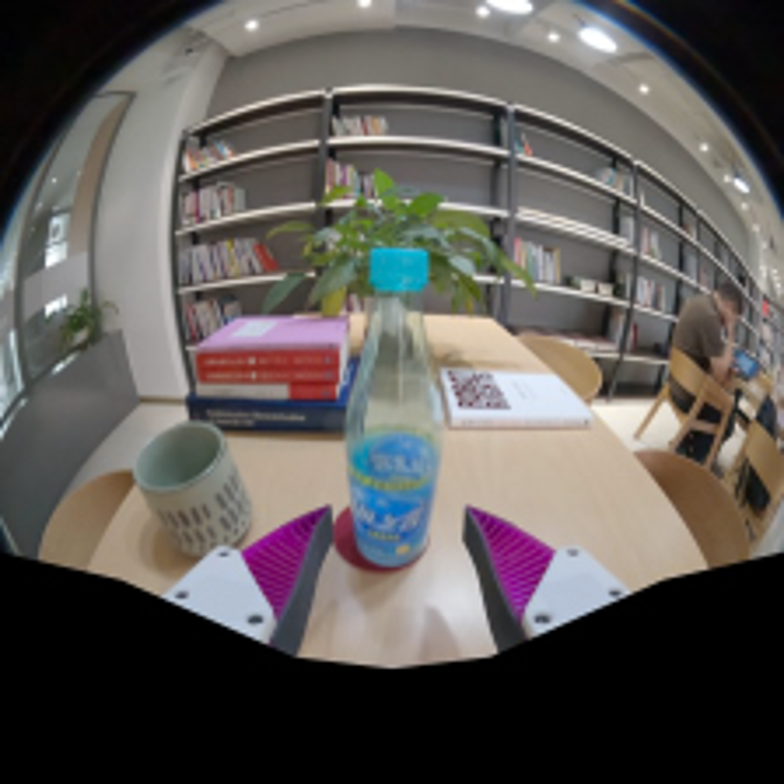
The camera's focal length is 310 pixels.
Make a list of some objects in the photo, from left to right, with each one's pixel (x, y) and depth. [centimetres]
- ceramic cup: [190, 477], 25.3 cm
- red book: [218, 376], 36.0 cm
- blue book: [229, 414], 37.0 cm
- red book: [264, 257], 169.1 cm
- pink book: [274, 341], 36.1 cm
- dark red coaster: [344, 533], 25.2 cm
- clear plastic bottle: [393, 411], 15.5 cm
- white book: [474, 400], 44.6 cm
- wooden chair: [568, 362], 82.9 cm

